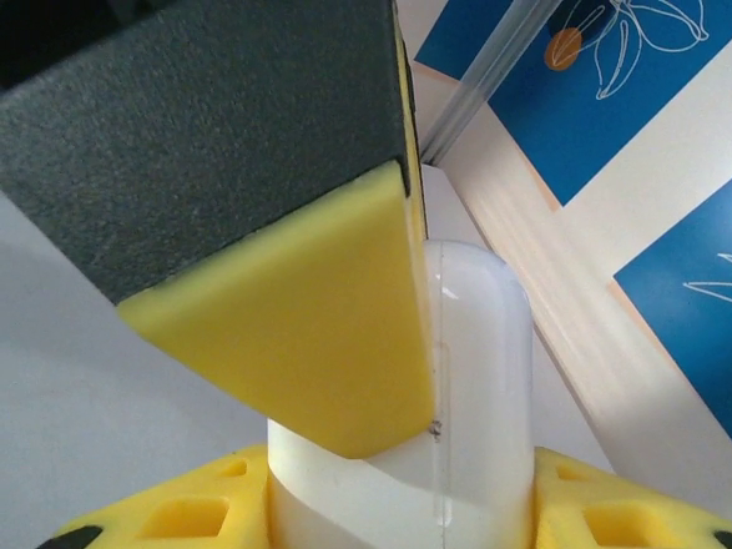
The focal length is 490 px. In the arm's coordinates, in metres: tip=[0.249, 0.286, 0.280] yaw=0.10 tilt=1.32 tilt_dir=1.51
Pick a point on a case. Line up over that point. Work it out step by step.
Case: pixel (480, 374)
Where the gripper would land: (403, 474)
Gap right in the picture ~ -0.007 m (as if seen from straight overhead; perspective puts the point's pixel right of the landing spot)
Gap up in the picture ~ 0.000 m
Picture right, in the arm's axes = (cos(yaw), sin(yaw)) = (cos(0.10), sin(0.10)) = (0.995, 0.100)
Picture up, in the arm's axes = (-sin(yaw), cos(yaw)) = (-0.100, 0.995)
Move = gap right * picture right + gap up * picture up = -0.007 * (0.995, 0.100) + 0.000 * (-0.100, 0.995) = (-0.007, -0.001) m
New position = tip + move = (0.249, 0.286) + (-0.007, -0.001) = (0.242, 0.285) m
Length of the move = sqrt((-0.007)**2 + (-0.001)**2) = 0.007 m
Lined up before moving (within 0.02 m)? 0.007 < 0.02, so yes
